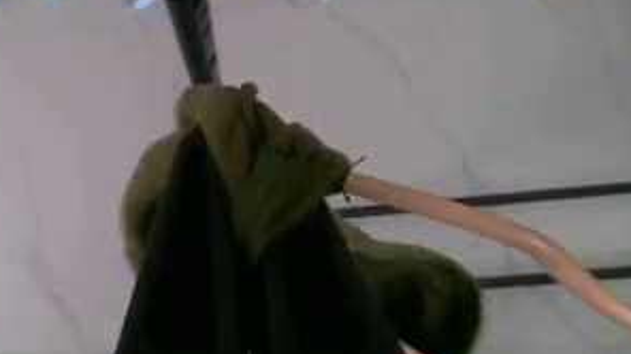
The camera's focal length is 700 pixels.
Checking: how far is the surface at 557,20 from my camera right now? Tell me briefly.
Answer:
Depth: 144 cm.
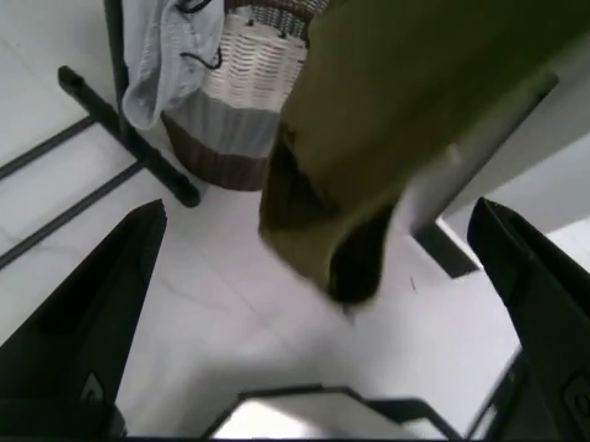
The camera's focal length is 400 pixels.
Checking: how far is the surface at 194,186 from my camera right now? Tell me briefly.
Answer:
Depth: 85 cm.
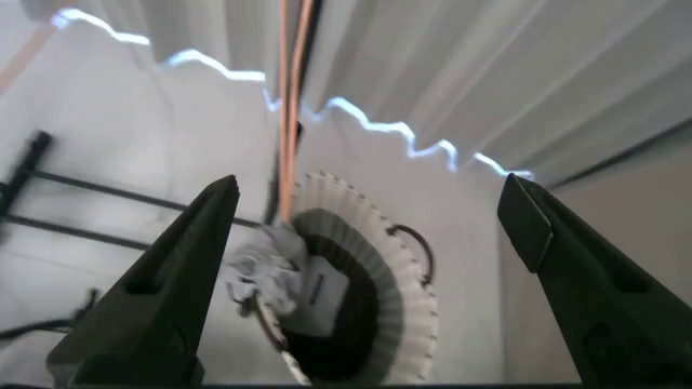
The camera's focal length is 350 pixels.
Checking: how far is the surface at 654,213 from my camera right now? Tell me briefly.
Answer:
Depth: 90 cm.
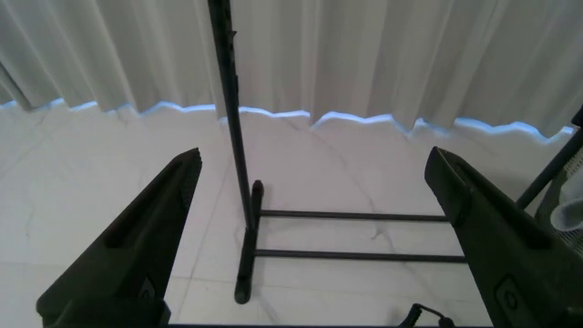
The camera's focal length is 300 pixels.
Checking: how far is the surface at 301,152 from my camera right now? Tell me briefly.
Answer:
Depth: 119 cm.
